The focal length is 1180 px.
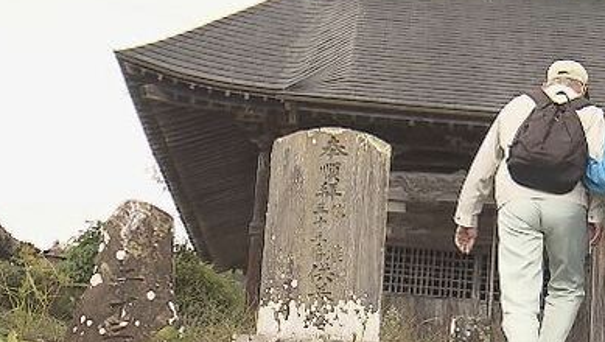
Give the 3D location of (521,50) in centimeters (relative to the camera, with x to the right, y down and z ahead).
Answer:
(251, -139, 1343)

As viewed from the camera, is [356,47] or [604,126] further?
[356,47]

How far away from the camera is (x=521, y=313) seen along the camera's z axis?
19.9 feet

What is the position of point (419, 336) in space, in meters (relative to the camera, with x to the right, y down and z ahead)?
(1.08, 1.53, 10.92)

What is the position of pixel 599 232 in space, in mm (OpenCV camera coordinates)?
(1654, 345, 6472)

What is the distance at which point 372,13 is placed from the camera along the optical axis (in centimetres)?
1417

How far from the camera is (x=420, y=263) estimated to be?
1293 centimetres

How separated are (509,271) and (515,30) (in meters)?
8.34

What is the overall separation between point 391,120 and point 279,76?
4.00 feet

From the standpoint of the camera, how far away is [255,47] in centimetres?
1313

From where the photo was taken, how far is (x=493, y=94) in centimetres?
1208

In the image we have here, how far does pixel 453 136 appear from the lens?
1212 centimetres

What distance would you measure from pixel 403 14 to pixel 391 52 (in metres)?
1.40

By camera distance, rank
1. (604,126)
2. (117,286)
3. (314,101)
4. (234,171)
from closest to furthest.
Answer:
(604,126) < (117,286) < (314,101) < (234,171)

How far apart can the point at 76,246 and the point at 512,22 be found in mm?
6842

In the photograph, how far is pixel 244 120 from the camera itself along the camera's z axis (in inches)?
477

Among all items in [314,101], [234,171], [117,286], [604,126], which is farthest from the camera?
[234,171]

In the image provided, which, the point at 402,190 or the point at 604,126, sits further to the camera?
the point at 402,190

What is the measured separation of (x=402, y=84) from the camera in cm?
1207

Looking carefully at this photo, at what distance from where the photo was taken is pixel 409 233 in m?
12.7

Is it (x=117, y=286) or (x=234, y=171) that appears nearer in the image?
(x=117, y=286)

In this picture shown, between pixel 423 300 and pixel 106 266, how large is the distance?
527 centimetres

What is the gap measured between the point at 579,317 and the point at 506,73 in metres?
2.92
